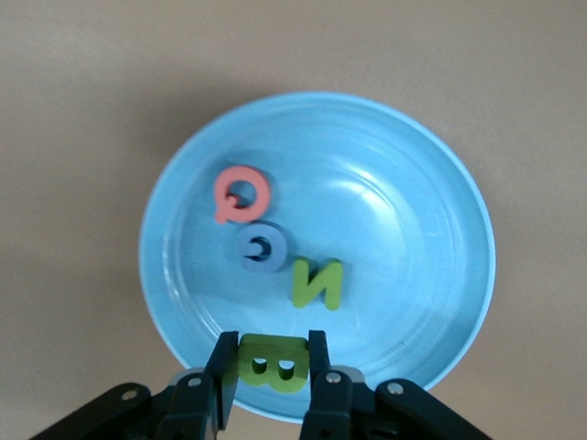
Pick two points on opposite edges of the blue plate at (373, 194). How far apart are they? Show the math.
Real size ≈ 19.0 cm
Opposite edges: (144, 217), (494, 255)
Apparent size = √((494 - 144)² + (255 - 217)²) = 352 px
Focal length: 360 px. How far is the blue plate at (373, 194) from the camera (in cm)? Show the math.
Depth = focal length · real size / apparent size = 360 · 19.0 / 352 = 19.4 cm
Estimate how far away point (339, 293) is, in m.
0.213
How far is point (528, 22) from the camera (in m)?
0.182
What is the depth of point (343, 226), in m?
0.209
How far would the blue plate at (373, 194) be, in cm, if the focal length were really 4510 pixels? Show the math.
Depth = focal length · real size / apparent size = 4510 · 19.0 / 352 = 243.4 cm
